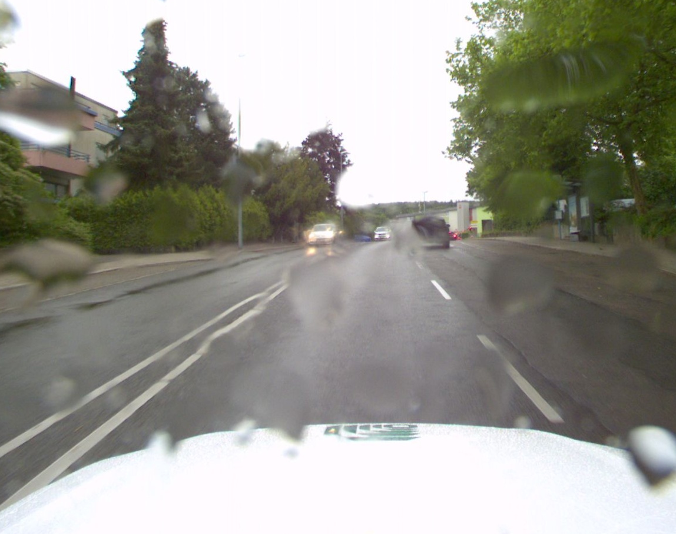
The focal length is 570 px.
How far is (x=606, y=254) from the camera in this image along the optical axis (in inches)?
732

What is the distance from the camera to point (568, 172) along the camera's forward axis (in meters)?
31.1

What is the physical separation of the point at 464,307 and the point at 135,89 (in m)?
24.5

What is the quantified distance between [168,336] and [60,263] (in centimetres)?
1243

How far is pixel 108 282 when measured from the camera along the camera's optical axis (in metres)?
13.6

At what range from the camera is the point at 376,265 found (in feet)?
54.8

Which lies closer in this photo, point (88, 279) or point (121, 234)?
point (88, 279)

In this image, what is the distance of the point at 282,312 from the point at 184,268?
30.2ft

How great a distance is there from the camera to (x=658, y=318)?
8.06 meters

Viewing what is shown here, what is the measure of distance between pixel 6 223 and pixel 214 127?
2566cm

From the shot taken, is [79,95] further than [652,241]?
Yes

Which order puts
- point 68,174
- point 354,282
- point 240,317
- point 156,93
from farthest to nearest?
1. point 68,174
2. point 156,93
3. point 354,282
4. point 240,317

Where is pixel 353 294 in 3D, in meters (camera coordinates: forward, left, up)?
(10.72, -0.31, -0.46)

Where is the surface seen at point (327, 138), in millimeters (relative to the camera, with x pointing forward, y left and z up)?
(70034, 1188, 15894)

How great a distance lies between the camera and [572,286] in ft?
38.0

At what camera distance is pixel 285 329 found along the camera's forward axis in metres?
7.54

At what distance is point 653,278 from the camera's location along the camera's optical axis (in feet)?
40.0

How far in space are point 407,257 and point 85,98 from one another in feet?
93.2

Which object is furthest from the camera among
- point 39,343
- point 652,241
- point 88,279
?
point 652,241

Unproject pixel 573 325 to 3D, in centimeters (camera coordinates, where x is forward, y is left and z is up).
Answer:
(749, -310, -75)

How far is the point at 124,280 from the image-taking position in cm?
1405

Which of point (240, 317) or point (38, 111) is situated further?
point (38, 111)

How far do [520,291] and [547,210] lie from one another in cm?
2827
